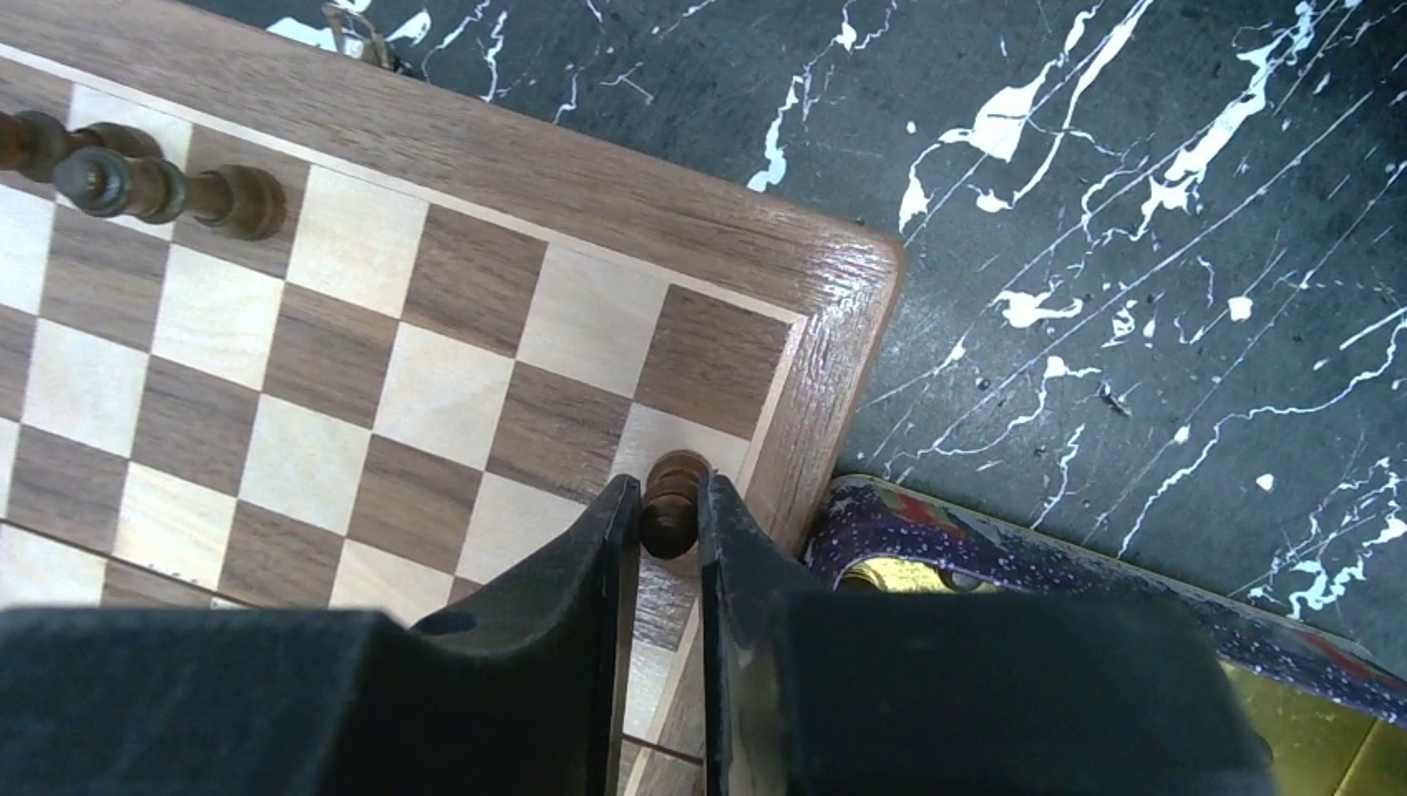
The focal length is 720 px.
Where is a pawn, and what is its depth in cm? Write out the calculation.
Location: (110, 183)
Edge pixels: (55, 172), (284, 209)
Size in the image = √((284 - 55)² + (209 - 172)²) = 232 px
Physical size ≈ 4.6 cm
Distance from the camera = focal length · physical size / size in the image = 720 · 4.6 / 232 = 14.3 cm
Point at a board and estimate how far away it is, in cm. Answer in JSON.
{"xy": [324, 410], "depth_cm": 18.3}
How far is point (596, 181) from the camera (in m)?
0.169
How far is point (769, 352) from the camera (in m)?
0.173
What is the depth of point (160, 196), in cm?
14.0
